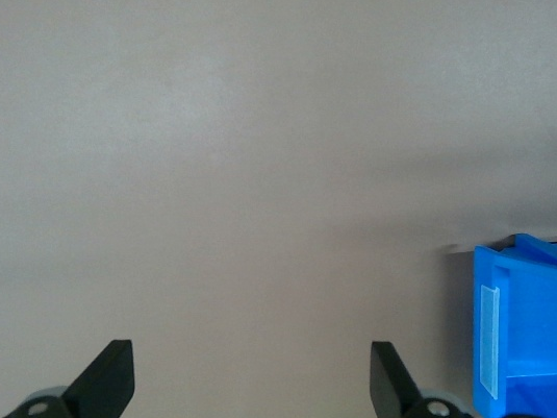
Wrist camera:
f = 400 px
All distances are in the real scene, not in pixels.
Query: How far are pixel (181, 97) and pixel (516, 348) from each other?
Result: 60.2 centimetres
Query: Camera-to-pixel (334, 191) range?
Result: Depth: 55.8 centimetres.
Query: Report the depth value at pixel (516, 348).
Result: Estimated at 58.8 centimetres.
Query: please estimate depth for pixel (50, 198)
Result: Close to 58.7 centimetres.
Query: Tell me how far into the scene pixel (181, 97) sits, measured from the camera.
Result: Somewhere near 54.7 centimetres.
